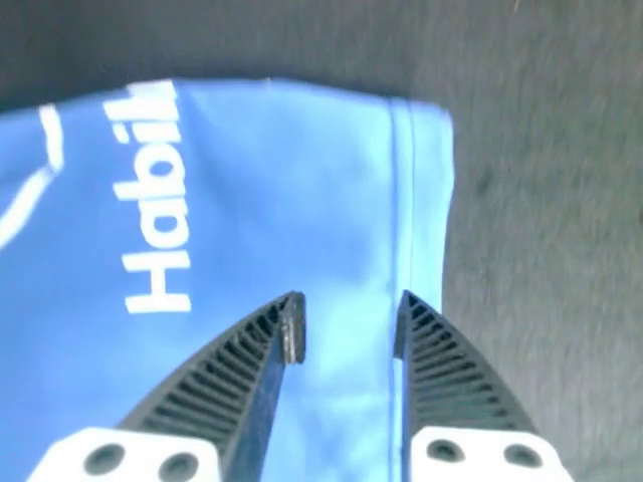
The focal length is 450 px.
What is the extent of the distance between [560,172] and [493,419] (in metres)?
0.115

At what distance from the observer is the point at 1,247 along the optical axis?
171mm

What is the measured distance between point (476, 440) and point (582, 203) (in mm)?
123

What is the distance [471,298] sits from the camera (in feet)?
0.561

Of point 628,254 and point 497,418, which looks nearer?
point 497,418

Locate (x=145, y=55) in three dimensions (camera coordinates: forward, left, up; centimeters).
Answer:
(16.5, 6.8, 6.7)

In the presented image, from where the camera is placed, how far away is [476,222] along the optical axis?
17.0 centimetres

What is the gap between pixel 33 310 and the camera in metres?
0.176

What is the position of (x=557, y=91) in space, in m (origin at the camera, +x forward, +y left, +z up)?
(0.167, -0.083, 0.055)

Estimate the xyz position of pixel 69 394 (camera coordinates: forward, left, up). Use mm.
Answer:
(179, 104, -60)

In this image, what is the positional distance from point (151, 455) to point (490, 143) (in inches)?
5.79

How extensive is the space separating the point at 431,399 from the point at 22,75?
0.583ft

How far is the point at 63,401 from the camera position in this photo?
0.179 meters

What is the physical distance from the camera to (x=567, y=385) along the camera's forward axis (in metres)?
0.173

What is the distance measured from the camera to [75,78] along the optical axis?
0.165 meters

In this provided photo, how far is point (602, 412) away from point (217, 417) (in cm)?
15.6

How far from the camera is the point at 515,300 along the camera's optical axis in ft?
0.561

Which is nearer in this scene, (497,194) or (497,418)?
(497,418)

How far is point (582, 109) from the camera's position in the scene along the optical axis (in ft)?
0.551

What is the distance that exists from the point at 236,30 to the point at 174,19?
0.89 inches

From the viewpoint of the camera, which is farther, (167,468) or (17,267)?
(17,267)
